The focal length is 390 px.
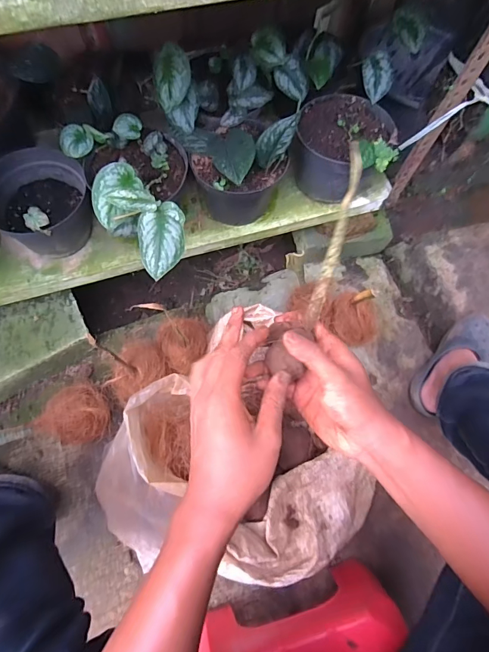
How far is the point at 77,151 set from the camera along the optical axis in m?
0.59

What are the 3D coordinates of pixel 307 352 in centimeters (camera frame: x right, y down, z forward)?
(5.7, 2.4, 35.9)

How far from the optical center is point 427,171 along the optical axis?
1112mm

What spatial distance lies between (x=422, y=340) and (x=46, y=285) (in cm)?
79.0

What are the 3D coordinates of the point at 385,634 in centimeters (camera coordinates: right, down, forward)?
(18.4, 40.3, 53.6)

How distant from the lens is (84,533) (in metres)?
0.70

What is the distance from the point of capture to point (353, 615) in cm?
56.0

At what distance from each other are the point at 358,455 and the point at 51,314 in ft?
2.12

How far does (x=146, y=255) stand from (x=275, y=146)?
284 mm

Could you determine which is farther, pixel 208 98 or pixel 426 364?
pixel 426 364

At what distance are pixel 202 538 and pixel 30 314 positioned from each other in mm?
644

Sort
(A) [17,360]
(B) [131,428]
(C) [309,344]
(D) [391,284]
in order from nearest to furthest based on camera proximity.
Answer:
(C) [309,344] → (B) [131,428] → (A) [17,360] → (D) [391,284]

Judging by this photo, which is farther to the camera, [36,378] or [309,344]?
[36,378]

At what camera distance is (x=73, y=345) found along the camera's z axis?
2.466 feet

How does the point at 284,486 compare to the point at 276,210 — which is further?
the point at 276,210

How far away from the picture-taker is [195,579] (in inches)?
11.37

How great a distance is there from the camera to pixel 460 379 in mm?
700

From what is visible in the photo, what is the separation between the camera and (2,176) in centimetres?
66.8

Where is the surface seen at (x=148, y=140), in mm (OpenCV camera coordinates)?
(-168, -323, 661)

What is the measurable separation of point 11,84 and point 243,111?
44.4cm

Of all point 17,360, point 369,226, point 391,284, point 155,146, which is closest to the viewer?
point 155,146

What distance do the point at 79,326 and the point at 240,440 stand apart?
1.817 ft

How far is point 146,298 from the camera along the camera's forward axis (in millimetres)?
992
